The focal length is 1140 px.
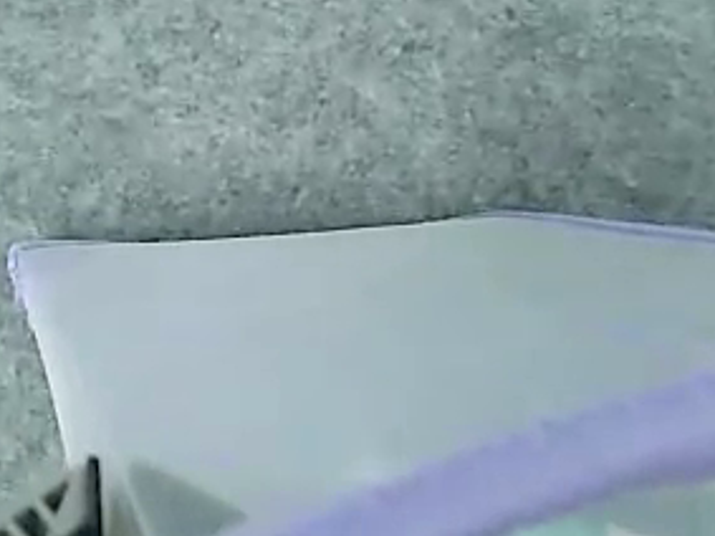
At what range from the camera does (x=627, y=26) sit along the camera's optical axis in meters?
0.33

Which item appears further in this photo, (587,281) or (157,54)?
(157,54)

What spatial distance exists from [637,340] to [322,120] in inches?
3.93

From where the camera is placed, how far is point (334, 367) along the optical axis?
269 mm

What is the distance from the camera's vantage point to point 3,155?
11.80 inches

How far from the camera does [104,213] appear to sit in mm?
299

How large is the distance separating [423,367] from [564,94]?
9.4 cm

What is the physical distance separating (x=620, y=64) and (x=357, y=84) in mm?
70

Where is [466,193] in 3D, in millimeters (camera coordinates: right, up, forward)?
(28, 20, 310)

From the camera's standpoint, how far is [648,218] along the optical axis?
0.31m

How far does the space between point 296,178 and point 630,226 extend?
0.09m

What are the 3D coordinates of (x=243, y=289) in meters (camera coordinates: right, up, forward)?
(-0.027, -0.005, 0.275)

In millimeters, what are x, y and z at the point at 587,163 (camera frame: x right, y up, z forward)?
(60, 28, 315)

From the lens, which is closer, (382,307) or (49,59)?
(382,307)

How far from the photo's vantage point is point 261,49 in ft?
1.03

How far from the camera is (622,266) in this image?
0.936 ft

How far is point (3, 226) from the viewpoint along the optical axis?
0.29 m

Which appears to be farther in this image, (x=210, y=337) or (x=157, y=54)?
(x=157, y=54)

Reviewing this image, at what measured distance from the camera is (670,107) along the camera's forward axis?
32.1 centimetres

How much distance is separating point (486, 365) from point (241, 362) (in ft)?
0.19
